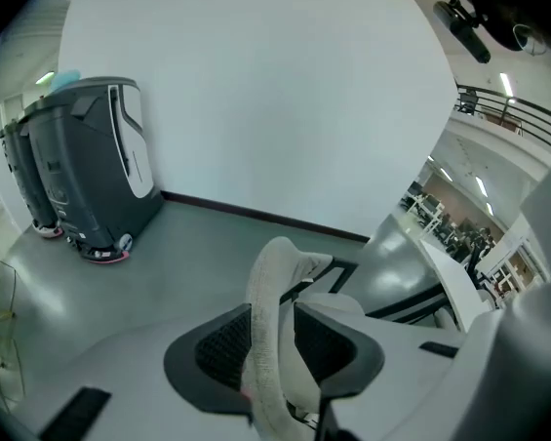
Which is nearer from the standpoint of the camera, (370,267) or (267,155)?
(267,155)

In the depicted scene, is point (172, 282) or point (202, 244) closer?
point (172, 282)

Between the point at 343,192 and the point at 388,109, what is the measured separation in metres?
0.851

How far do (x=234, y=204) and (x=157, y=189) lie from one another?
0.765 meters

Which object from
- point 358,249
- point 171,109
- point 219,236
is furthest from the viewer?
point 358,249

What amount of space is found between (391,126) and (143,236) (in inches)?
91.26

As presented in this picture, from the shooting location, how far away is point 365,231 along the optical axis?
172.0 cm

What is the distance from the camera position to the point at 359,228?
1698 millimetres

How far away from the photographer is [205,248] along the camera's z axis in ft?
3.833

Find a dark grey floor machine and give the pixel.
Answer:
(93, 173)

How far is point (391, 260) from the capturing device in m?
1.806

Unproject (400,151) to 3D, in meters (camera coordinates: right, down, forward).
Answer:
(1.175, -0.670, 1.080)

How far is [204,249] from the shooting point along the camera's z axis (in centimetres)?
115.7

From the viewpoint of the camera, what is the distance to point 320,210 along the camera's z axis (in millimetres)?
1531

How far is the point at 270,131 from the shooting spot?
1.004 meters

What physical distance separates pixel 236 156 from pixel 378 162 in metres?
1.276

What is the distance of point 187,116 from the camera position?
34.05 inches

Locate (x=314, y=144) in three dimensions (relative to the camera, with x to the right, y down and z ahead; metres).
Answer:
(0.307, -0.605, 1.087)
